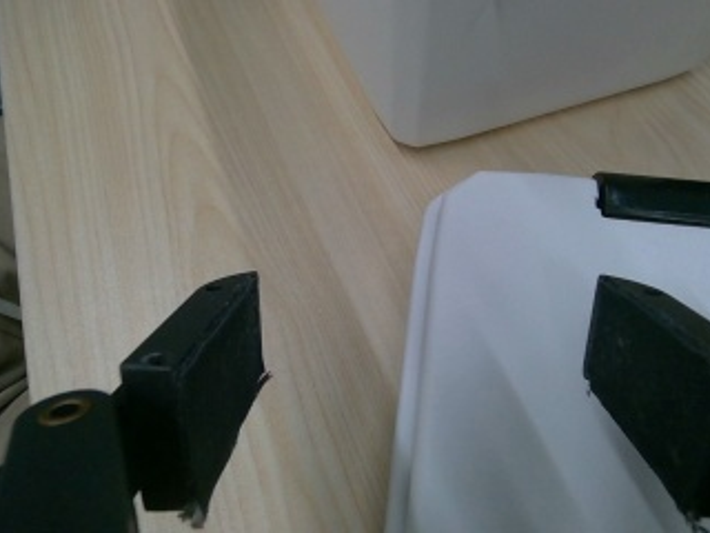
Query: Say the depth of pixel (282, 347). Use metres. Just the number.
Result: 0.163
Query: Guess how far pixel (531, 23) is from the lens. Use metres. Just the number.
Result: 0.157
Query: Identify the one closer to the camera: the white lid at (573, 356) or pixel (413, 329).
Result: white lid at (573, 356)
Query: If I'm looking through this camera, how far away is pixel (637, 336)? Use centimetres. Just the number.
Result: 8.2
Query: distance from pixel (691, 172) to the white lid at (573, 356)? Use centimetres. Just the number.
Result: 11.9
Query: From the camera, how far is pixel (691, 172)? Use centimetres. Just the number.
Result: 19.2
